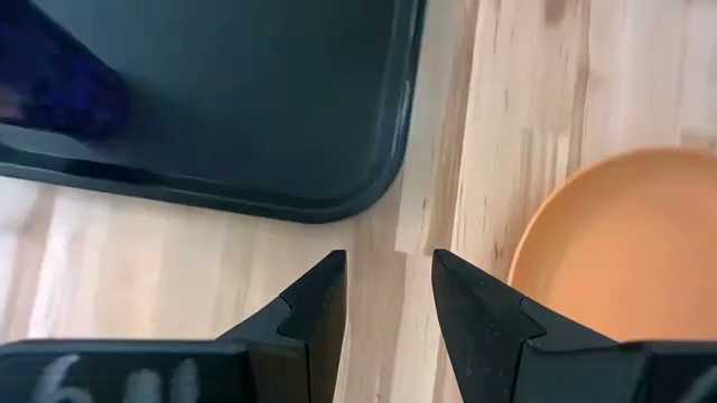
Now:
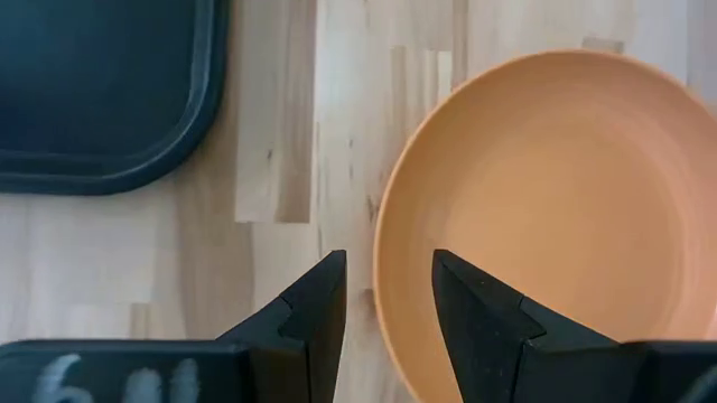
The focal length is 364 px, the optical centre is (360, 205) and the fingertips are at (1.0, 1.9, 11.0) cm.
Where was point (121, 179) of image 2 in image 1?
[323, 213]
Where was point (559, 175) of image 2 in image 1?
[655, 243]
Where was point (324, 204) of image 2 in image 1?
[461, 244]
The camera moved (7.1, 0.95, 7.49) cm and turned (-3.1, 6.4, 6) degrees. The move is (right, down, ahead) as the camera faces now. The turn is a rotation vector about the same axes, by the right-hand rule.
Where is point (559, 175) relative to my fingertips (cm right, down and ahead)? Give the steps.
Same point in image 1: (655, 243)
Lens distortion: small, but the parallax is too slight for a reliable depth
Estimated depth ≈ 24.1 cm
Right of the camera = (x - centre x) × depth / focal length = (559 - 360) × 24.1 / 364 = 13.2 cm
Down from the camera = (y - centre y) × depth / focal length = (175 - 205) × 24.1 / 364 = -2.0 cm
Offset = (right, down, depth) - fingertips = (13.2, -2.0, 24.1) - (1.0, 1.9, 11.0) = (12.2, -3.9, 13.1) cm
Between the fingers? no
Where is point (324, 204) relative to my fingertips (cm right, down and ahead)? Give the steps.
Same point in image 1: (461, 244)
Lens distortion: small
With the camera's turn undone = (461, 244) rotated by (3.1, -6.4, -6) degrees = (421, 215)
Parallax in x = 421 - 324 = 97 px
Pixels from centre = 421 - 360 = 61 px
Depth = (focal length × move right - pixels from centre × move ahead) / parallax = (364 × 7.1 - 61 × 7.49) / 97 = (2584.4 - 456.89) / 97 = 2127.51 / 97 = 21.9 cm
Right of the camera = (x - centre x) × depth / focal length = (324 - 360) × 21.9 / 364 = -2.2 cm
Down from the camera = (y - centre y) × depth / focal length = (204 - 205) × 21.9 / 364 = -0.1 cm
Offset = (right, down, depth) - fingertips = (-2.2, -0.1, 21.9) - (1.0, 1.9, 11.0) = (-3.2, -2.0, 10.9) cm
Between the fingers? no
